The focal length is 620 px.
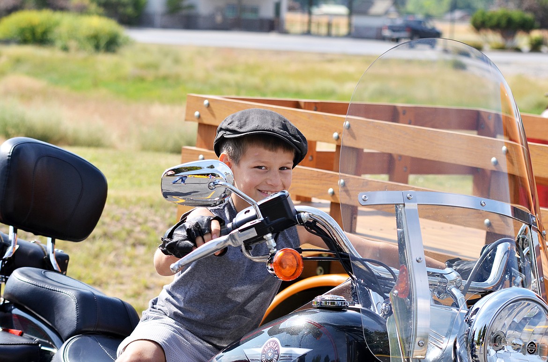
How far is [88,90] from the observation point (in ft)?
62.6

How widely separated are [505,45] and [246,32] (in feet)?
63.6

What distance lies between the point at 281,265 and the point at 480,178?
59 centimetres

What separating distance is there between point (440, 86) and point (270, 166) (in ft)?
1.84

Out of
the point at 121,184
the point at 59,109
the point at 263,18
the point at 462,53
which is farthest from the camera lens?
the point at 263,18

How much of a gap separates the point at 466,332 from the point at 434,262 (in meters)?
0.20

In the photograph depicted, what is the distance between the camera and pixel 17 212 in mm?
2461

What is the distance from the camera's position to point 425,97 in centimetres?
191

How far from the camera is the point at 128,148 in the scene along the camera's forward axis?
1127 centimetres

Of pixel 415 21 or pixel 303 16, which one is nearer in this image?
pixel 415 21

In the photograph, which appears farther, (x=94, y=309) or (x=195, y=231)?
(x=94, y=309)

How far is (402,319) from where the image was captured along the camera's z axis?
1331 mm

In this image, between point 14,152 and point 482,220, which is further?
point 14,152

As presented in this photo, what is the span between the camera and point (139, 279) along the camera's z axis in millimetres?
5504

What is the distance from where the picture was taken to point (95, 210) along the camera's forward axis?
2.63m

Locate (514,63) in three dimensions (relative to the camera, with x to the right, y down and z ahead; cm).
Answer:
(1059, -518, 2711)

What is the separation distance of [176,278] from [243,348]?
25.5 inches

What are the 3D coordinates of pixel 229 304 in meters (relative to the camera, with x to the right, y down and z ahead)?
(-0.14, 0.40, 1.98)

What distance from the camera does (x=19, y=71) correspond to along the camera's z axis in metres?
22.2

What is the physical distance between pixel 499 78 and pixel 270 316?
1.44 metres

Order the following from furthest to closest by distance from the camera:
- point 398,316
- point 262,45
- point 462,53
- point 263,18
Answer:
point 263,18
point 262,45
point 462,53
point 398,316

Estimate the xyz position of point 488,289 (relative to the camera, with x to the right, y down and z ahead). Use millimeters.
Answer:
(489, 248, 1404)

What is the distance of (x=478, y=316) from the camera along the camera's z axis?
48.8 inches
